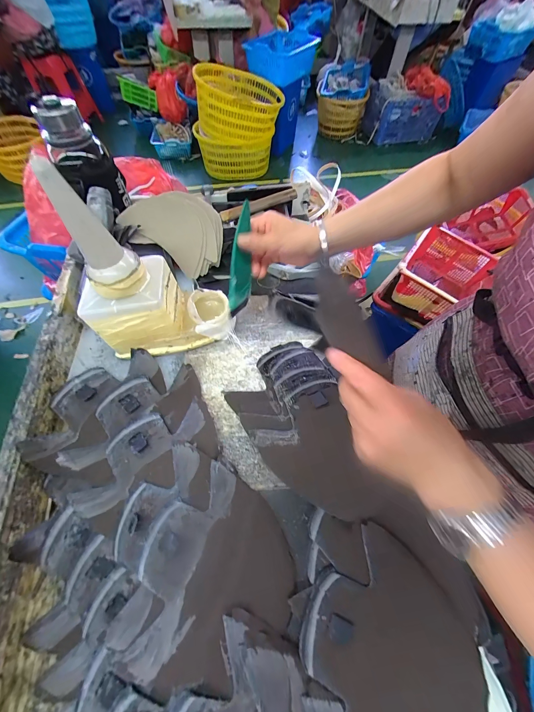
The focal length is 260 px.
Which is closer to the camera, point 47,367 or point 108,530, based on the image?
point 108,530

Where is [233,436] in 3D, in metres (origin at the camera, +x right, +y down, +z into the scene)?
(-0.049, 0.118, 0.381)

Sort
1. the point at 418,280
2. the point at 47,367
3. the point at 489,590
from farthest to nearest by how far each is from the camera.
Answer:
the point at 418,280, the point at 47,367, the point at 489,590

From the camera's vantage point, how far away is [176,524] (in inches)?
12.40

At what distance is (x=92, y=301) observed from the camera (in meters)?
0.365

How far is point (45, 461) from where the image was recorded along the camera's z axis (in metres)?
0.354

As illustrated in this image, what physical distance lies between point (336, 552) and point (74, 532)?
33.3 centimetres

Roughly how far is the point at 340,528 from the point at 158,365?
36.0 cm

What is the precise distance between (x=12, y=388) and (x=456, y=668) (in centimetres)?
192.4

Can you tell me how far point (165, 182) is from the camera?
94.7 cm

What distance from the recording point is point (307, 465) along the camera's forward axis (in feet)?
1.131

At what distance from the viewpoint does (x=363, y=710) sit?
25.4 cm

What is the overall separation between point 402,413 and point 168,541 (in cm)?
30.3

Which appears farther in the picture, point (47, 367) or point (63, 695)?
point (47, 367)

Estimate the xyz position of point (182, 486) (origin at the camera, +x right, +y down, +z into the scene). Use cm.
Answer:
(-10.9, 16.8, 33.4)

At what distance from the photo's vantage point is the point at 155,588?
0.290 m

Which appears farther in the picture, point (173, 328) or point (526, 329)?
point (173, 328)

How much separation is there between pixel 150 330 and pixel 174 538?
0.916ft

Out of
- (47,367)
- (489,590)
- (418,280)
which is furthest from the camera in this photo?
(418,280)

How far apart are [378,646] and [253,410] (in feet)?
0.942

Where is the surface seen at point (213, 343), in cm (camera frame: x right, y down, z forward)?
(-9.5, -2.2, 45.9)

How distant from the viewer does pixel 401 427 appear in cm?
18.3

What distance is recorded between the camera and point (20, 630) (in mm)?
305
